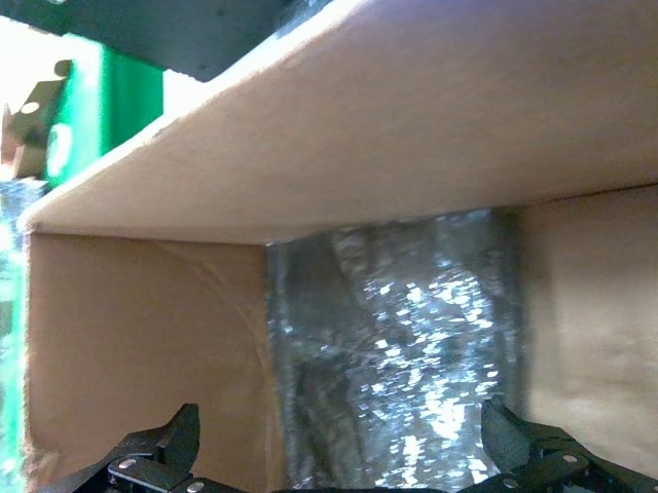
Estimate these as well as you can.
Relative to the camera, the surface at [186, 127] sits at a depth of 8.8 cm.
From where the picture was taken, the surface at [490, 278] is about 19.8 cm away.
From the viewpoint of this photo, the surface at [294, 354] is 27.6 cm away.
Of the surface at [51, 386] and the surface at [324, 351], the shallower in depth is the surface at [51, 386].
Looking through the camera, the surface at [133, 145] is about 10.1 cm away.
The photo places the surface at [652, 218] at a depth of 15.4 cm.
